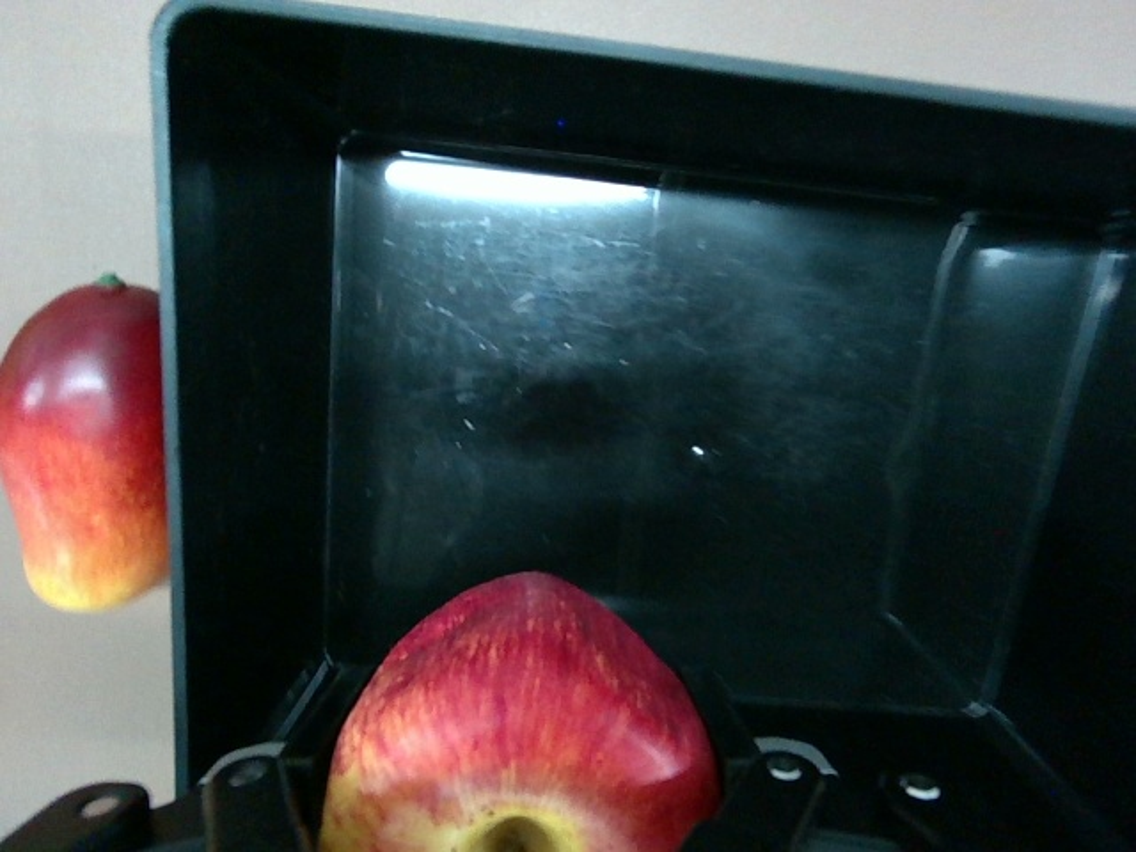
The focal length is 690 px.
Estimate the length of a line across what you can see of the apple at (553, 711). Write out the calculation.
Actual span ≈ 6.3 cm
Edges: (352, 711), (696, 711)
Span in pixels = 696 − 352 = 344 px
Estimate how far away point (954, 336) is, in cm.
27.1
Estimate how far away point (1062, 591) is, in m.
0.28
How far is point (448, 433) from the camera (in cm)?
27.4
